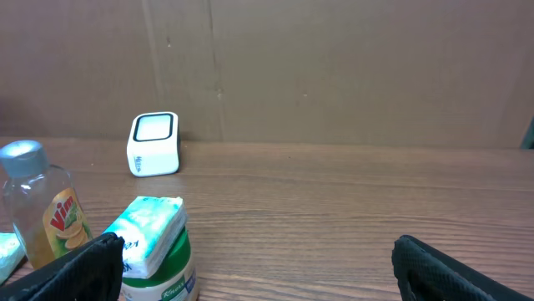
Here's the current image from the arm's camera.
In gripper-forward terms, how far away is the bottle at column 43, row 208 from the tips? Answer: 5.2 in
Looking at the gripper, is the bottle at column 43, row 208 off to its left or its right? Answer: left
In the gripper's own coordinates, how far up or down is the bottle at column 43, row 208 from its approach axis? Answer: down 3.3 in
